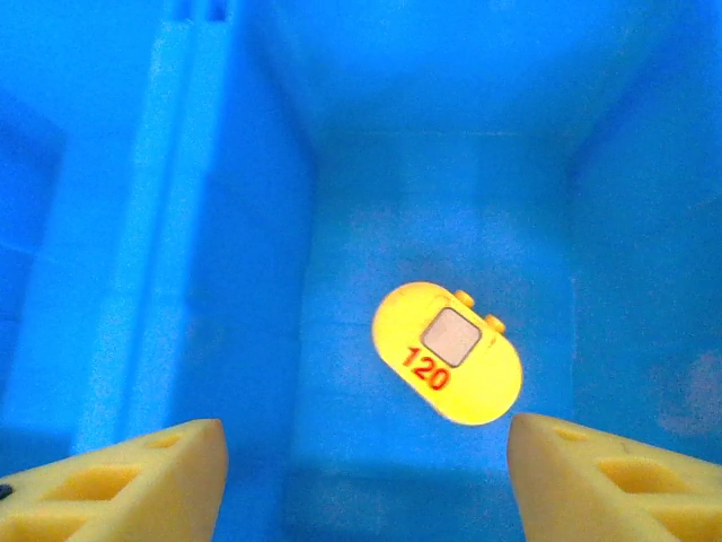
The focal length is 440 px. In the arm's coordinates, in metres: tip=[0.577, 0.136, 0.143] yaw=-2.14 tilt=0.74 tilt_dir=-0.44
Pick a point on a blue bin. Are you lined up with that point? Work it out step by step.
Blue bin: pixel (229, 172)
Spot straight below the gripper: (395, 420)
Error right in the picture ≈ -0.042 m
Error up in the picture ≈ 0.074 m
Picture right, in the arm's axes = (cos(yaw), sin(yaw)) = (cos(-2.14), sin(-2.14)) = (-0.539, -0.842)
Picture up, in the arm's axes = (-sin(yaw), cos(yaw)) = (0.842, -0.539)
Move = error right * picture right + error up * picture up = -0.042 * (-0.539, -0.842) + 0.074 * (0.842, -0.539) = (0.085, -0.005) m
Goal = tip + move = (0.577, 0.136) + (0.085, -0.005) = (0.662, 0.131) m
Length of the move = sqrt(0.085^2 + (-0.005)^2) = 0.085 m
Lined up (within 0.02 m)? 0.085 >= 0.02, so no
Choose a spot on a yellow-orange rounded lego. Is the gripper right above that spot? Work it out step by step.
Yellow-orange rounded lego: pixel (449, 352)
Spot straight below the gripper: (395, 420)
Error right in the picture ≈ 0.024 m
Error up in the picture ≈ 0.026 m
Picture right, in the arm's axes = (cos(yaw), sin(yaw)) = (cos(-2.14), sin(-2.14)) = (-0.539, -0.842)
Picture up, in the arm's axes = (-sin(yaw), cos(yaw)) = (0.842, -0.539)
Move = error right * picture right + error up * picture up = 0.024 * (-0.539, -0.842) + 0.026 * (0.842, -0.539) = (0.009, -0.034) m
Goal = tip + move = (0.577, 0.136) + (0.009, -0.034) = (0.586, 0.102) m
Length of the move = sqrt(0.009^2 + (-0.034)^2) = 0.035 m
Lined up (within 0.02 m)? 0.035 >= 0.02, so no
